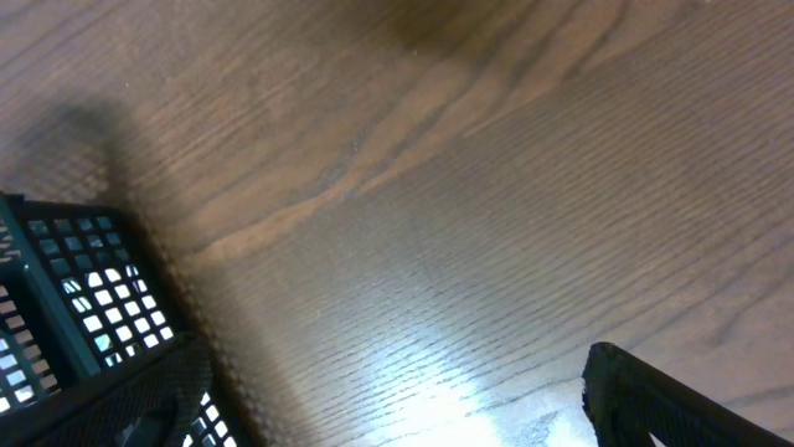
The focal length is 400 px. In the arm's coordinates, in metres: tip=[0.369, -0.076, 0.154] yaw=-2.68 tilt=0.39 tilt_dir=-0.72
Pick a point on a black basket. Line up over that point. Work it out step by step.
Black basket: at (89, 312)
Spot straight below the gripper: (433, 258)
Offset right in the image: about -0.185 m
Offset up in the image: about -0.025 m
Image right, in the arm's axes = (cos(yaw), sin(yaw)) = (cos(-2.68), sin(-2.68)) = (-0.895, -0.445)
Image up, in the arm's axes = (-sin(yaw), cos(yaw)) = (0.445, -0.895)
Move = offset right * image right + offset up * image up = -0.185 * (-0.895, -0.445) + (-0.025) * (0.445, -0.895) = (0.154, 0.105) m
New position = tip + move = (0.369, -0.076) + (0.154, 0.105) = (0.523, 0.029) m
Length of the move = sqrt(0.154^2 + 0.105^2) = 0.186 m
Already lined up (within 0.02 m)? 0.186 >= 0.02, so no
